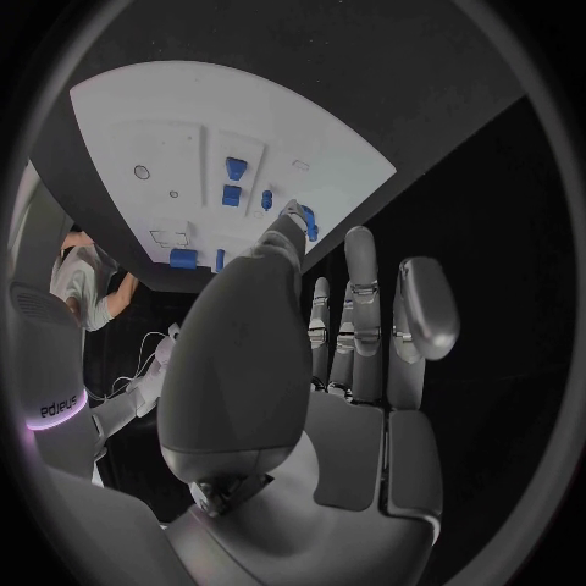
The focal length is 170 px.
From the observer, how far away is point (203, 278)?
53.3 cm

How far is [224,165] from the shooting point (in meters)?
0.16

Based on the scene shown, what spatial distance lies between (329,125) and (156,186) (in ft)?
0.71

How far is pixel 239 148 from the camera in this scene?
14.3 cm

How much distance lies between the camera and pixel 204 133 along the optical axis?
12.2cm

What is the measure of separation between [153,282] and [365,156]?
745 mm

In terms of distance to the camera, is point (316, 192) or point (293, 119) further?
point (316, 192)

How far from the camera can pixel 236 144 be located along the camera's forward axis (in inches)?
5.49

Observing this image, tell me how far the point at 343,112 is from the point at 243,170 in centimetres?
11.5

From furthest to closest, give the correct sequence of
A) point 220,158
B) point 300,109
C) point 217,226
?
1. point 217,226
2. point 220,158
3. point 300,109

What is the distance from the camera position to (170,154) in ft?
0.42

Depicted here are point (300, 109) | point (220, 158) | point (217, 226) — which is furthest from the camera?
point (217, 226)

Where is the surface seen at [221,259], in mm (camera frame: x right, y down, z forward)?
(-152, -59, 325)

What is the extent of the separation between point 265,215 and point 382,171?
7.08 inches

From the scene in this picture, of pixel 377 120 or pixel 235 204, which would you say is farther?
pixel 235 204

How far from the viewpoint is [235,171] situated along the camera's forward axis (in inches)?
6.02

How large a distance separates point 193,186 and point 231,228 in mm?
100

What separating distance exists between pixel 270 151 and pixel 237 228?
0.463 feet

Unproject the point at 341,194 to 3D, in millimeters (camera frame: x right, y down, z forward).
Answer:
(68, -116, 219)

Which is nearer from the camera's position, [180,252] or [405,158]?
[405,158]

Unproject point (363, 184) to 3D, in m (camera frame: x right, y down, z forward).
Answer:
(0.095, -0.121, 0.199)

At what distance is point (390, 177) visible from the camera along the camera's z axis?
0.19 m

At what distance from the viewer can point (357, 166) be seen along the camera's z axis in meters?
0.17
